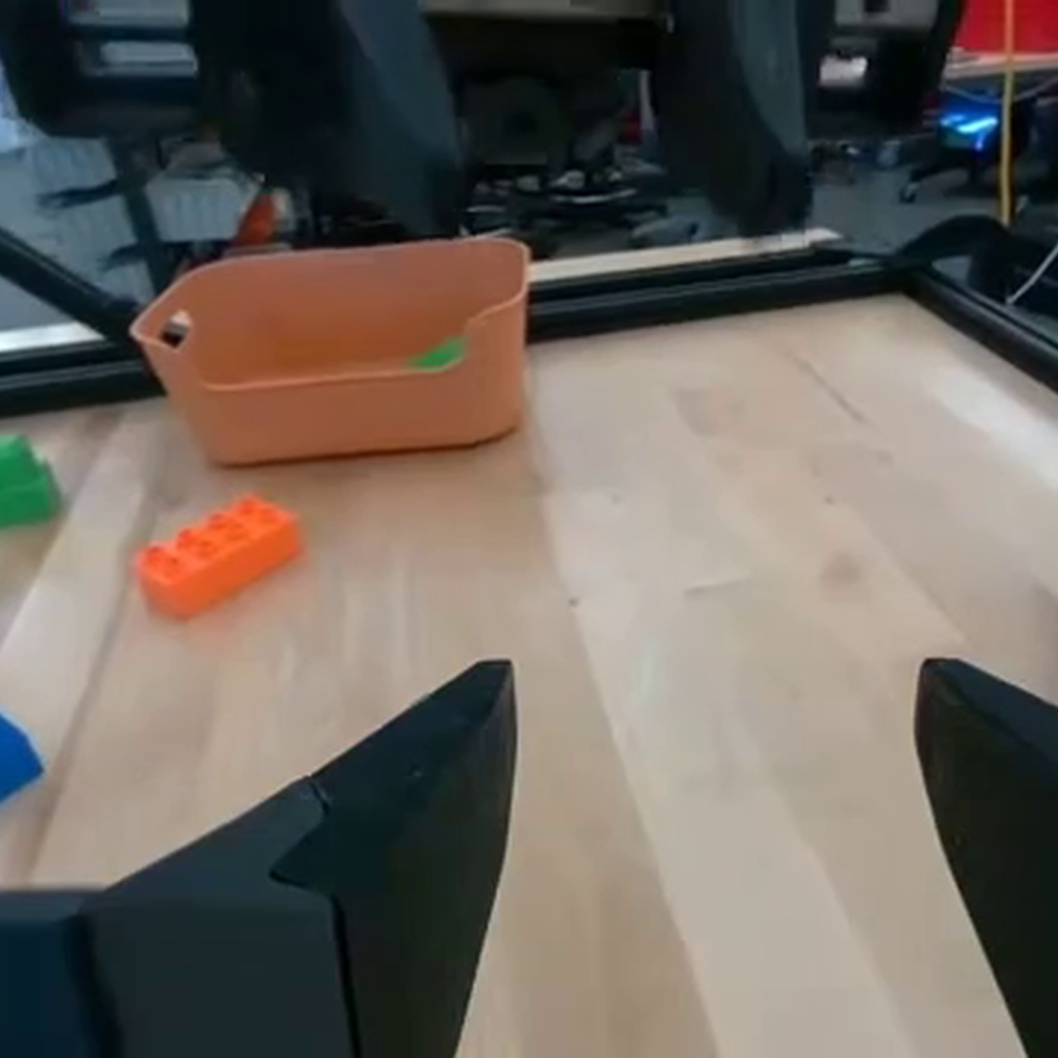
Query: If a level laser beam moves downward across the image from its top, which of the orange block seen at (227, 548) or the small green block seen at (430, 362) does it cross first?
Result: The small green block.
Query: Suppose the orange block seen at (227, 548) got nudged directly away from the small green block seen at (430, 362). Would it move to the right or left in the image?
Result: Left.
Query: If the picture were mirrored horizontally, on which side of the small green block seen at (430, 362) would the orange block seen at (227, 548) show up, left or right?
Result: Right.
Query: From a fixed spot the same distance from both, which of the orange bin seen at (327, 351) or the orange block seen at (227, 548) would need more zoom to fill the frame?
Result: The orange block.
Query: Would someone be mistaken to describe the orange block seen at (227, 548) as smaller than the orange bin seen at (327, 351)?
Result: No.
